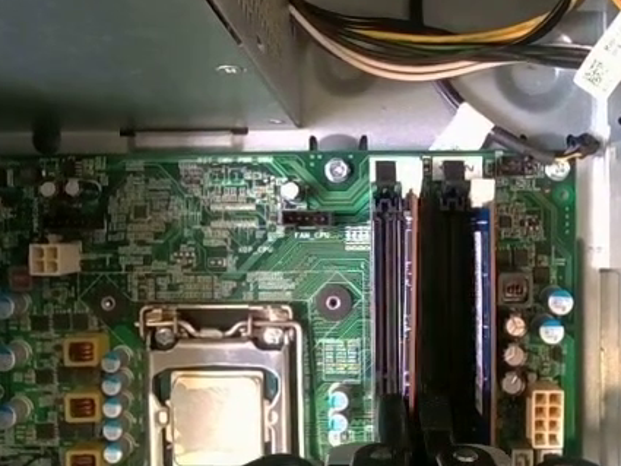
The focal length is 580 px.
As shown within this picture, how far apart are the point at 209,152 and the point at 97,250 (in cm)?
4.9

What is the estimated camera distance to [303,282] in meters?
0.191

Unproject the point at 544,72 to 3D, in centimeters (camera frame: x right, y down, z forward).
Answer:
(8.1, -5.6, 19.4)

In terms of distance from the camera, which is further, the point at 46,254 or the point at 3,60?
the point at 46,254

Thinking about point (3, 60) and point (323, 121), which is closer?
point (3, 60)

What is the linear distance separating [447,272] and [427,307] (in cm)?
1.2

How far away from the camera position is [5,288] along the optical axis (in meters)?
0.201

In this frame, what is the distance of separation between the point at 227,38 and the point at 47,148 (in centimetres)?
12.5

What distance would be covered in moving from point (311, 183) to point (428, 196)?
42 mm

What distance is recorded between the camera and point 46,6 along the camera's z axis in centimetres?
9.1

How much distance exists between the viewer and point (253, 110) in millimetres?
167

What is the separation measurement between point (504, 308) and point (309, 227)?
0.223 feet

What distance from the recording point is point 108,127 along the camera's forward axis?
0.201 m

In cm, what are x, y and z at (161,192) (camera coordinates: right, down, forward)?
(-4.9, -1.3, 19.6)

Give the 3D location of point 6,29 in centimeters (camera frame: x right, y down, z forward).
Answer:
(-5.1, -3.4, 10.2)

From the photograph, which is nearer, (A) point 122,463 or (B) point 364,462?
(B) point 364,462

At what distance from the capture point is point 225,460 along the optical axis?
19.1 cm

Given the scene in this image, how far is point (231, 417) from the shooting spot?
19.0cm

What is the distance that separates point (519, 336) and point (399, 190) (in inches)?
2.35

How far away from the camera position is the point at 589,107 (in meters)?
0.190

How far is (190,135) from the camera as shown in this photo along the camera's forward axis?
0.650 feet
